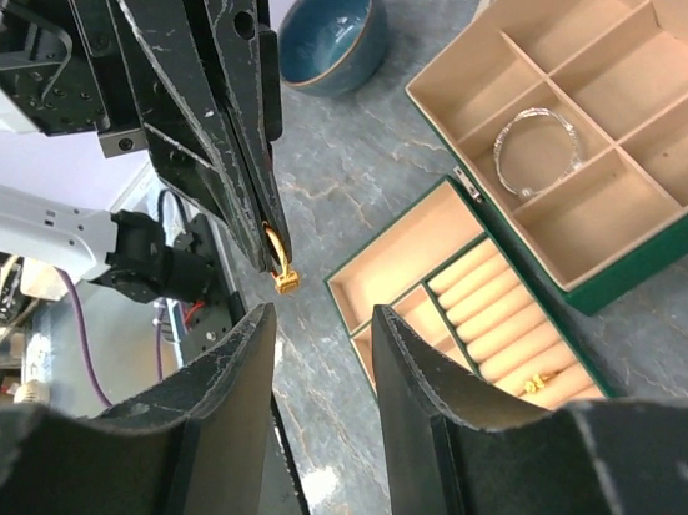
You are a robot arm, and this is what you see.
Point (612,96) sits 365 millimeters from the camera.
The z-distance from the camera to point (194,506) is 62 millimeters.
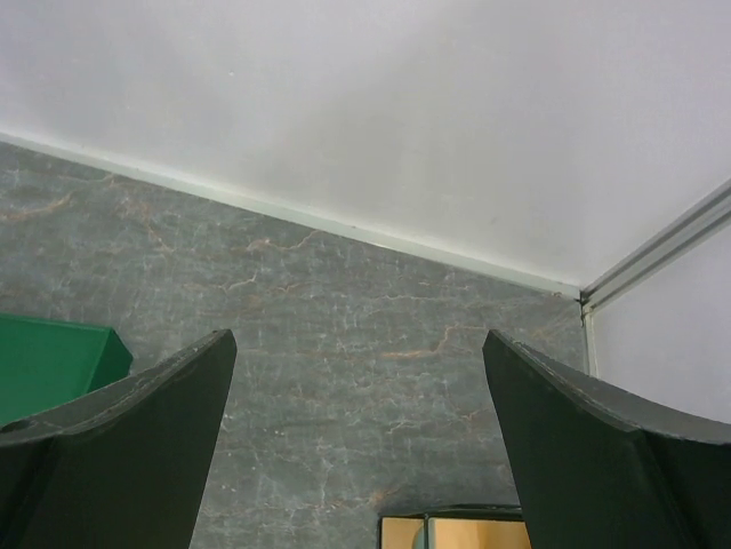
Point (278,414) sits 523 millimeters from the camera.
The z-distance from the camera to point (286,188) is 646 millimeters.
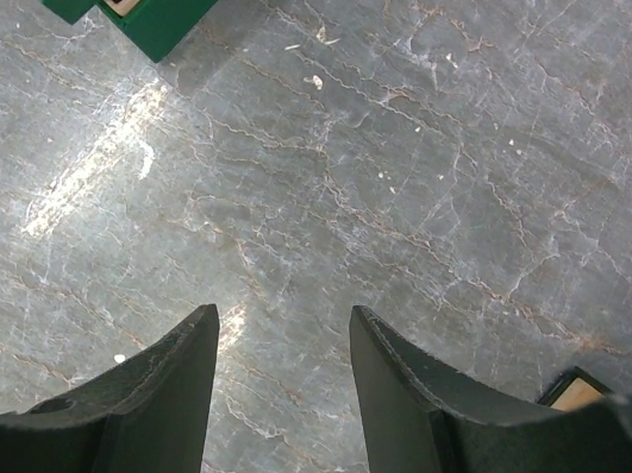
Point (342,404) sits 292 millimeters from the camera.
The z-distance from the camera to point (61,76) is 254 millimeters.
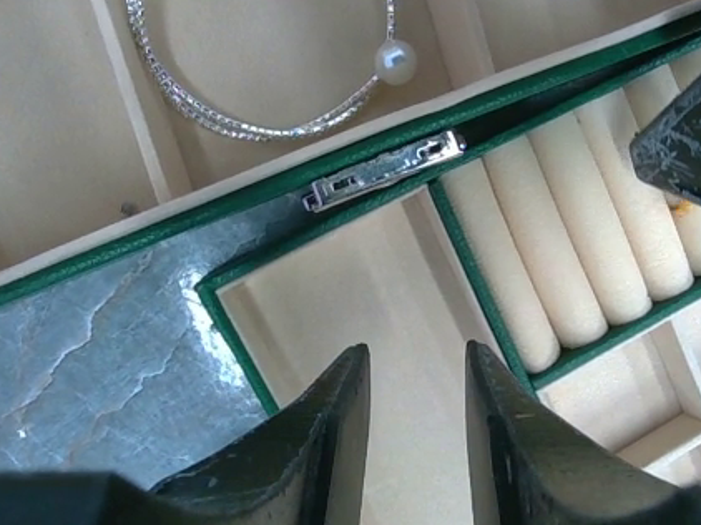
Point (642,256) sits 182 millimeters from the camera.
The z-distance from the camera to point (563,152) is 178 millimeters.
